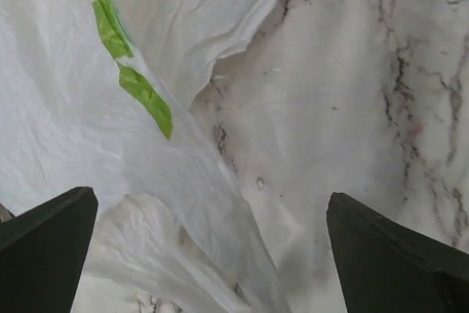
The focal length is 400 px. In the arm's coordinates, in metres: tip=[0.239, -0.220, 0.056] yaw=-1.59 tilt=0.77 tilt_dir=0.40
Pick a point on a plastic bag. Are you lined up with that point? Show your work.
Plastic bag: pixel (17, 60)
Going straight down, the gripper lands at: (243, 177)
Error right in the image ≈ -0.119 m
Error up in the image ≈ 0.056 m
Image right, in the arm's axes = (cos(yaw), sin(yaw)) = (cos(-1.59), sin(-1.59)) = (-0.019, -1.000)
Image up, in the arm's axes = (-sin(yaw), cos(yaw)) = (1.000, -0.019)
Move = error right × image right + error up × image up = -0.119 × (-0.019, -1.000) + 0.056 × (1.000, -0.019) = (0.058, 0.118) m
Goal = tip + move = (0.239, -0.220) + (0.058, 0.118) = (0.297, -0.102) m
Length of the move = √(0.058² + 0.118²) = 0.131 m
Lined up (within 0.02 m)? 0.131 ≥ 0.02, so no
